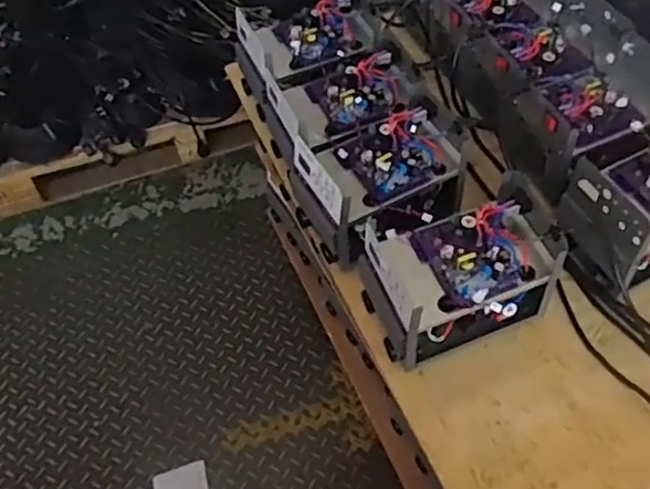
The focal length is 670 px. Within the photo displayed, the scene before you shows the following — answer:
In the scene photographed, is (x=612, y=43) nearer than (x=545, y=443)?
No

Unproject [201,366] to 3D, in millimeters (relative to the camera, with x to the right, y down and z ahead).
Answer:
(-283, 280, 1578)

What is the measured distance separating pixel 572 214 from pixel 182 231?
1080mm

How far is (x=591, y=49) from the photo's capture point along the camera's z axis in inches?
43.83

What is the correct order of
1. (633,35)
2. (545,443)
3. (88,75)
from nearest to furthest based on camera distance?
1. (545,443)
2. (633,35)
3. (88,75)

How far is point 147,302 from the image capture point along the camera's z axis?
1671mm

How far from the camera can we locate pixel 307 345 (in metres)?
1.577

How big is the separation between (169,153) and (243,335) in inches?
24.14

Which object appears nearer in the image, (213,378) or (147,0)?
(213,378)

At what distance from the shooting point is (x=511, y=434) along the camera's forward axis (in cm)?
90.9

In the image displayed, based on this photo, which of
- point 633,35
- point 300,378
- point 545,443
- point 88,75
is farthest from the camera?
point 88,75

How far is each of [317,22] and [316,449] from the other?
87.4 centimetres

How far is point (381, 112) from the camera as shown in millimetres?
1079

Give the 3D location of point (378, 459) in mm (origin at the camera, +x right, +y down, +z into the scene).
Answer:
(114, 453, 1428)

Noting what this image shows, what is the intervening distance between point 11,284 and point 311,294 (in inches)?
29.46

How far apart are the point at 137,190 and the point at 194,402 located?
63.5 centimetres

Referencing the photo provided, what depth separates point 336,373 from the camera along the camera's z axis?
1.526 meters

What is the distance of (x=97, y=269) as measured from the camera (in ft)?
5.702

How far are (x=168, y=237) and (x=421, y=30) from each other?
863mm

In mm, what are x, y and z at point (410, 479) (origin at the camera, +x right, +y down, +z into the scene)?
(164, 445, 1281)

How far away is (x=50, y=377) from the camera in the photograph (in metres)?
1.551

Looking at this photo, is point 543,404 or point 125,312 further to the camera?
point 125,312

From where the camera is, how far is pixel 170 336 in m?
1.619
